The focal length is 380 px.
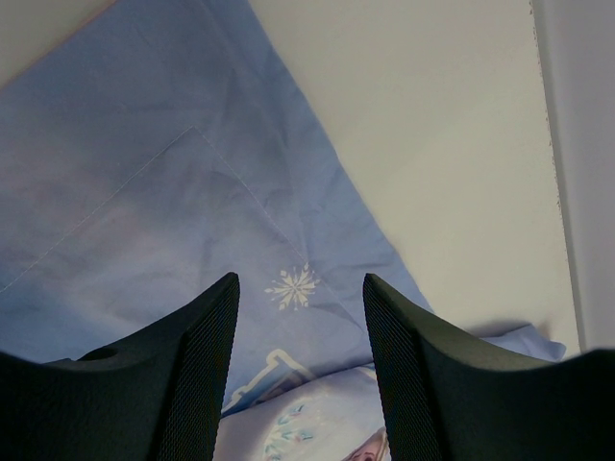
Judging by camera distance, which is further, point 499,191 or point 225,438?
point 499,191

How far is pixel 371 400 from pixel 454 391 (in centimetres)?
28.1

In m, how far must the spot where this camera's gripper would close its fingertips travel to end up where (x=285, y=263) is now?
0.068

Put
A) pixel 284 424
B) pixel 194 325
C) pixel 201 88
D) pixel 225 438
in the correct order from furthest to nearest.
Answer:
pixel 284 424, pixel 225 438, pixel 201 88, pixel 194 325

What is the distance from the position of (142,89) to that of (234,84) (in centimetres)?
3.7

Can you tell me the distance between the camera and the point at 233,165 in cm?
17.7

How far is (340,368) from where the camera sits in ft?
0.940

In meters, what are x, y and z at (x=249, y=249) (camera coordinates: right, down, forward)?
(-0.031, 0.009, 0.201)

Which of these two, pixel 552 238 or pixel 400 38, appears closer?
pixel 400 38

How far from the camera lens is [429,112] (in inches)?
8.72

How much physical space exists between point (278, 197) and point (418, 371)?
130mm

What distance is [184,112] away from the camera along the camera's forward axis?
157 mm

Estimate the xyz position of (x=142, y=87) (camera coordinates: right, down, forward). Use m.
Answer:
(-0.065, -0.057, 0.146)

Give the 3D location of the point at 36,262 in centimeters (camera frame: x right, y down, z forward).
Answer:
(-11.3, 1.2, 15.5)

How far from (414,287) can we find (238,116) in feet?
0.618

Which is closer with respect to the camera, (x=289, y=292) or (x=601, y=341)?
(x=289, y=292)

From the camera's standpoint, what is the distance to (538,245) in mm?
361

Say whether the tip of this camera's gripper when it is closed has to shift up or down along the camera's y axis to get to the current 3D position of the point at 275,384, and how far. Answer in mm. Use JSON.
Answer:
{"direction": "down", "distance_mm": 87}

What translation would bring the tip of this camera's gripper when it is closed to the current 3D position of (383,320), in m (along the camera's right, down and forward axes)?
(0.026, 0.008, -0.034)

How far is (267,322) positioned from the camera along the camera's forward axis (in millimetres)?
230

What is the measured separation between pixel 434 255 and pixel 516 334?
20.7 cm

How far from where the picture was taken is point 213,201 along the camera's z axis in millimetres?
180

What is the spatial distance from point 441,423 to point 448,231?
0.751 ft

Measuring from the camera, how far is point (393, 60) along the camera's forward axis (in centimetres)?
19.5

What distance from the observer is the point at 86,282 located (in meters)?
0.168

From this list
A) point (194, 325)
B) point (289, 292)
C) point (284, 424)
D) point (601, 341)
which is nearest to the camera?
point (194, 325)

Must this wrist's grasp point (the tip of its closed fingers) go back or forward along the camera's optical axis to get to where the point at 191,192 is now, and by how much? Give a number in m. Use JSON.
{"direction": "forward", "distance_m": 0.024}
